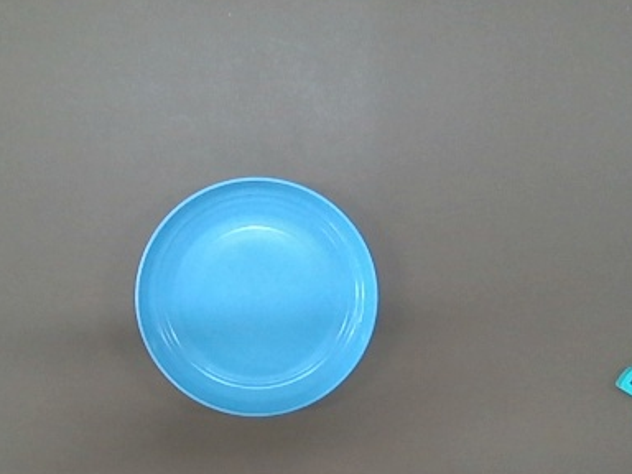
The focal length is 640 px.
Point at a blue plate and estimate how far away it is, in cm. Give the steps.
Location: (254, 280)
Opposite edges: (172, 381), (341, 212)
Apparent size = sqrt((341 - 172)**2 + (381 - 212)**2) = 239 px
Real size ~ 19.6 cm
Distance from the camera = focal length * real size / apparent size = 640 * 19.6 / 239 = 52.5 cm
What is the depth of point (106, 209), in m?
0.526
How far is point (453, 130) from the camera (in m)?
0.520
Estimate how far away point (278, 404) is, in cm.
54.2
